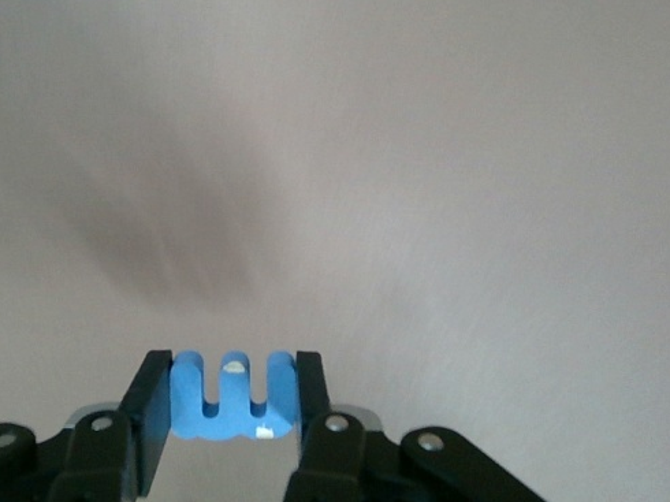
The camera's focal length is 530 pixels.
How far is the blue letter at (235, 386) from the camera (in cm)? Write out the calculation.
Actual size ≈ 2.3 cm
Edges: (235, 352), (235, 437)
Apparent size = 437 − 352 = 85 px
Depth = focal length × actual size ÷ apparent size = 530 × 2.3 ÷ 85 = 14.3 cm
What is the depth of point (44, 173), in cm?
20.0
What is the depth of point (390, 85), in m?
0.198
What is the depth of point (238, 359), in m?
0.145
